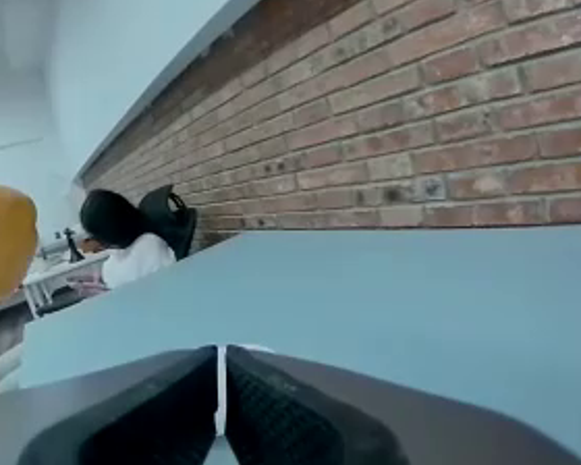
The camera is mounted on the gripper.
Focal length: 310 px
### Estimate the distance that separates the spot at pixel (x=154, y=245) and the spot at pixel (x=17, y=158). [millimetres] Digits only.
3579

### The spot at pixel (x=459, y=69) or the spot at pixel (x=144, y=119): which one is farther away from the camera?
spot at pixel (x=144, y=119)

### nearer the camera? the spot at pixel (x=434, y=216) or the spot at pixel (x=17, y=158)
spot at pixel (x=434, y=216)

